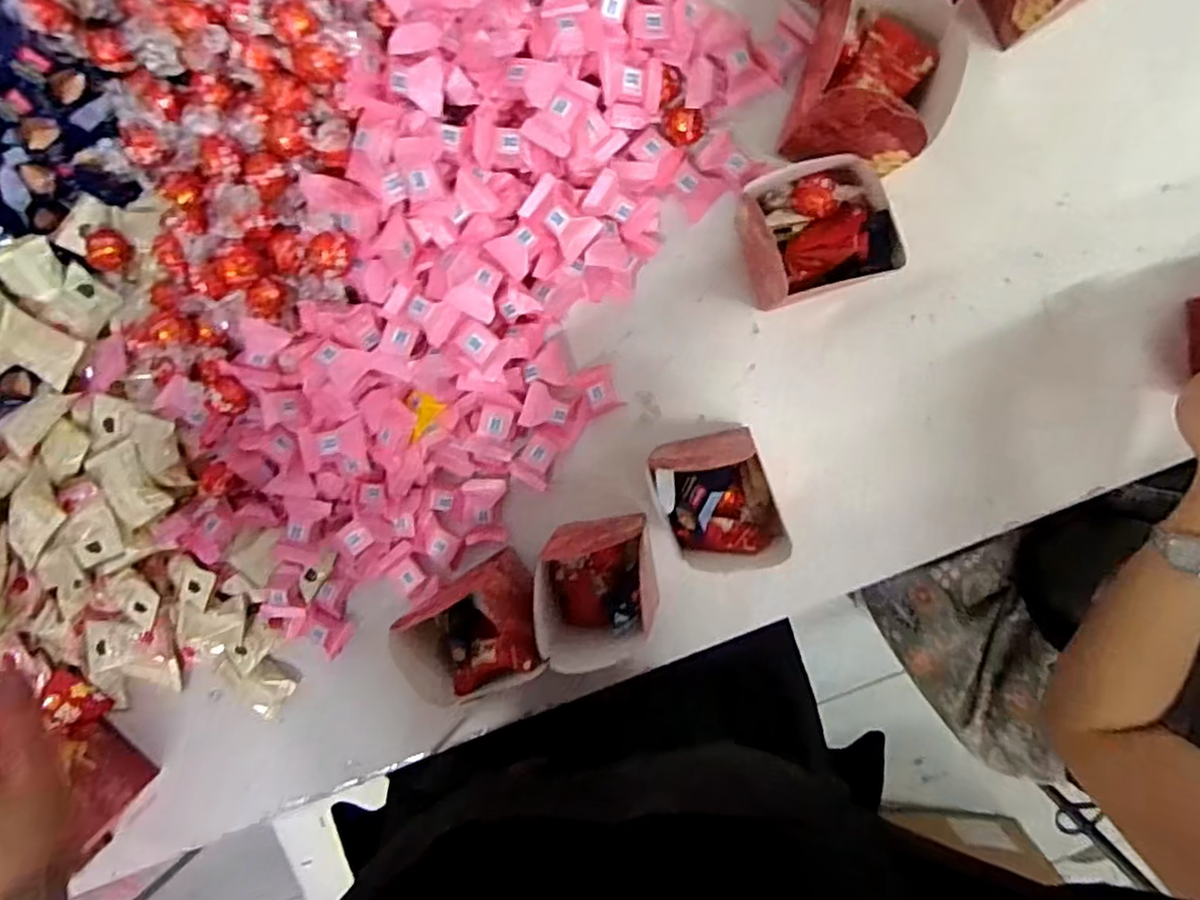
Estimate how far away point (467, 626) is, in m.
0.494
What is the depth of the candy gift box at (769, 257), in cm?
48.6
